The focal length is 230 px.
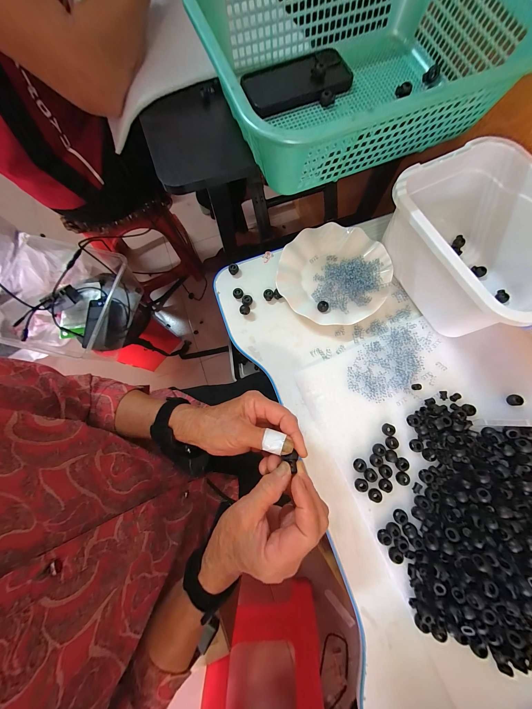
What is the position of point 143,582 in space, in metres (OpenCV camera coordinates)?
(-0.136, 0.253, 0.257)

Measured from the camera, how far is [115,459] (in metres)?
0.292

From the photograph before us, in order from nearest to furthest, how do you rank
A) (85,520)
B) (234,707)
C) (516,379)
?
(85,520), (516,379), (234,707)

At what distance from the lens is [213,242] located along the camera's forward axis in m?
1.202

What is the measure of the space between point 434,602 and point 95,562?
1.307 ft

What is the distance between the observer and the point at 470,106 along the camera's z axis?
29.0 centimetres

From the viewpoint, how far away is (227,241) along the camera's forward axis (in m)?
1.070

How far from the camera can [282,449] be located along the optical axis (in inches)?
9.52

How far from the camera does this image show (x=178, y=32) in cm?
37.3

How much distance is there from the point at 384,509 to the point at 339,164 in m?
0.473

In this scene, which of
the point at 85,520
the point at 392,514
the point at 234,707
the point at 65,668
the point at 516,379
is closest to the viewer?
the point at 65,668

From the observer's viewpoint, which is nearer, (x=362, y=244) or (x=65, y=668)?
(x=65, y=668)

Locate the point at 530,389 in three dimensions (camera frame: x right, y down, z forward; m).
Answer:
(0.415, 0.054, 0.363)

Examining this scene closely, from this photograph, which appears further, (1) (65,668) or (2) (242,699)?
(2) (242,699)

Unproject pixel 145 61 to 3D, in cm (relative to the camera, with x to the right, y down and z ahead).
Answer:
(-20.3, -49.4, 38.9)

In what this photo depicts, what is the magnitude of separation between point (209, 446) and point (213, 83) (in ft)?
1.775

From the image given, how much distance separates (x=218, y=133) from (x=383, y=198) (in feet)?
1.276

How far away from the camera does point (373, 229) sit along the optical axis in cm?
43.7

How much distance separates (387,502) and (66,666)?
1.170 feet

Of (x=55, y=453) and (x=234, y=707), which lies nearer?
(x=55, y=453)

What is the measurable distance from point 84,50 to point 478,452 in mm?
793

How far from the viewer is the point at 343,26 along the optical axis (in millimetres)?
369

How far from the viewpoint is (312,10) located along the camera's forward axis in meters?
0.343
